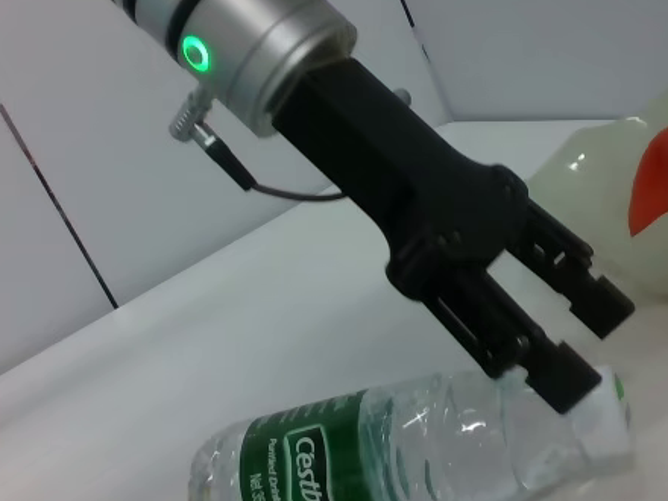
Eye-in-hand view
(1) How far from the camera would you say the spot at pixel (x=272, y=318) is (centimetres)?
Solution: 66.9 cm
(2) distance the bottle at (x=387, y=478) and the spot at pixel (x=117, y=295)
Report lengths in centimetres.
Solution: 58.2 cm
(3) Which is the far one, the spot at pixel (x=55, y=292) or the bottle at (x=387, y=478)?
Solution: the spot at pixel (x=55, y=292)
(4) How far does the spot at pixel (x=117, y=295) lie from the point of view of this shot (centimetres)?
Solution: 87.5 cm
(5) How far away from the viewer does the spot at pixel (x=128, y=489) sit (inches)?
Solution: 20.5 in
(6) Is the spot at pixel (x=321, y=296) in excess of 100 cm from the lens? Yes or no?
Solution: no
